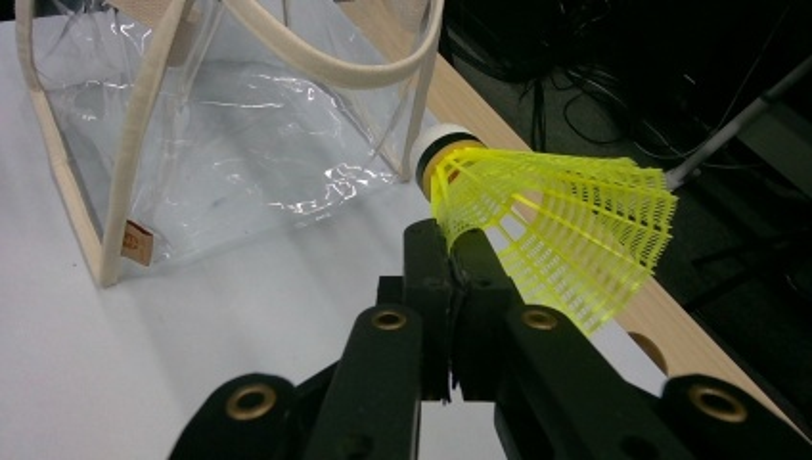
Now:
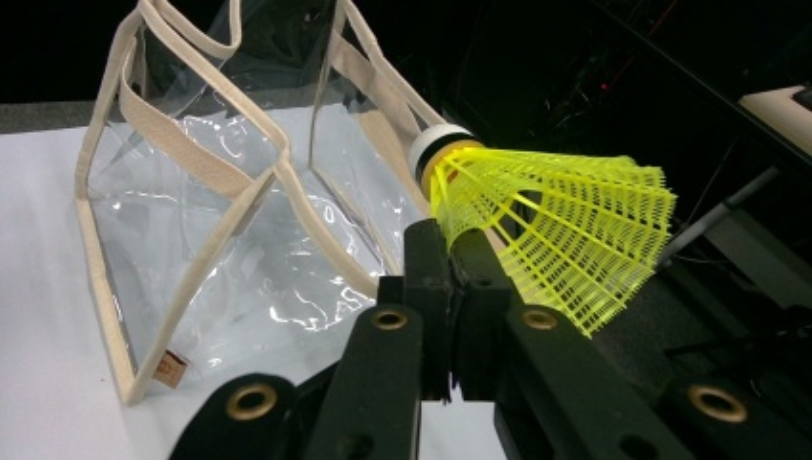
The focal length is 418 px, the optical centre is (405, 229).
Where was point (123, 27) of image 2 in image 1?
out of view
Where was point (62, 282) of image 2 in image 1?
[22, 173]
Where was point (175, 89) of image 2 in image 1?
out of view
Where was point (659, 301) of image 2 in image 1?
[686, 213]
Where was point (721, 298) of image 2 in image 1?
[753, 205]
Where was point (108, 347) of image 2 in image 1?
[77, 234]
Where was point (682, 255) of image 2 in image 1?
[711, 163]
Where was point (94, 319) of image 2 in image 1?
[61, 207]
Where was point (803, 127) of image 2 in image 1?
out of view
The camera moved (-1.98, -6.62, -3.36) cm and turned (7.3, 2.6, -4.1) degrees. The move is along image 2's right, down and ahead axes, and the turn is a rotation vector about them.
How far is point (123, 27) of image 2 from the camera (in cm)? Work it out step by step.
In image 1: out of view, so can't triangulate
Depth: about 28.3 cm
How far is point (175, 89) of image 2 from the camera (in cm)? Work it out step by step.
In image 1: out of view, so can't triangulate
Depth: about 30.6 cm
